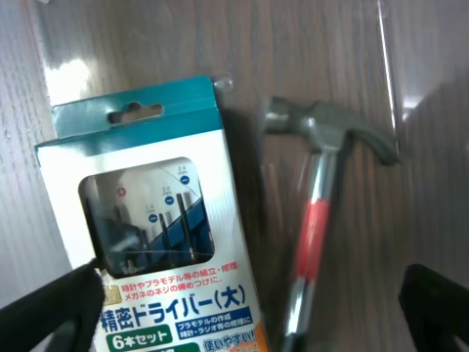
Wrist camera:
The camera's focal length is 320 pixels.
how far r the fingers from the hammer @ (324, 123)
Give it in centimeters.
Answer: 9.5 cm.
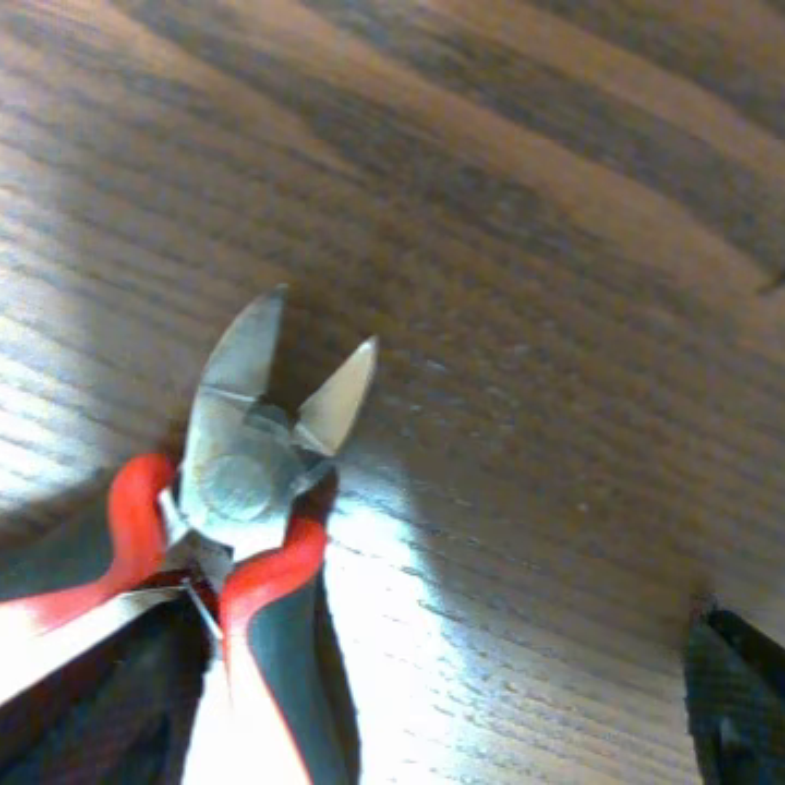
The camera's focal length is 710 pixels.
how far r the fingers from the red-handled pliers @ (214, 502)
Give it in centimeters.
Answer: 3.7 cm.
